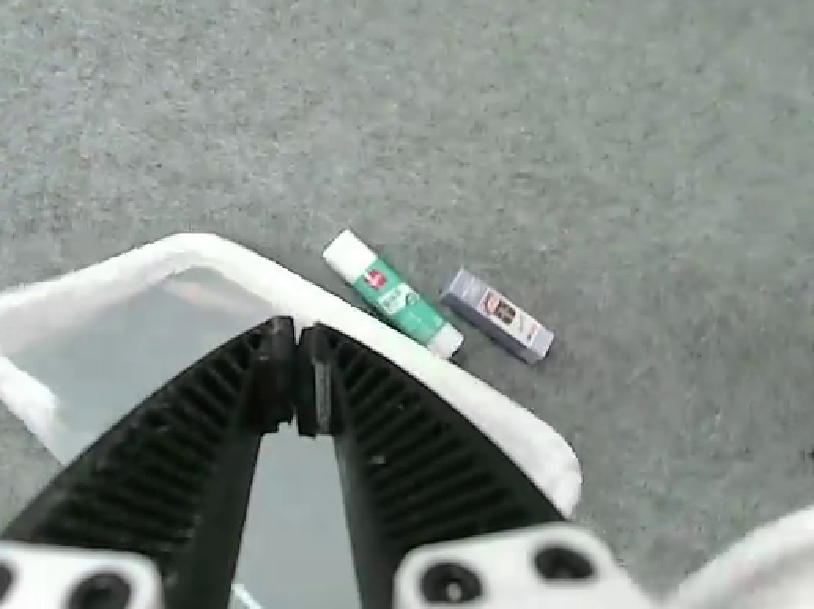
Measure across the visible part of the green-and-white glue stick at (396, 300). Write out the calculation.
True size ≈ 8.1 cm
Edge pixels: (332, 240), (452, 354)
Size in pixels = √((452 − 332)² + (354 − 240)²) = 166 px
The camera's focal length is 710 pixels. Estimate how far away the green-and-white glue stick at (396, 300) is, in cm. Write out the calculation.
Depth = focal length × true size ÷ size in pixels = 710 × 8.1 ÷ 166 = 34.6 cm
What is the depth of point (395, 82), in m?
0.42
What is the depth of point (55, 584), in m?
0.07
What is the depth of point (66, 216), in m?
0.34
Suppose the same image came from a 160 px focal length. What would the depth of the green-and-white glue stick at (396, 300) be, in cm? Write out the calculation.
Depth = focal length × true size ÷ size in pixels = 160 × 8.1 ÷ 166 = 7.8 cm
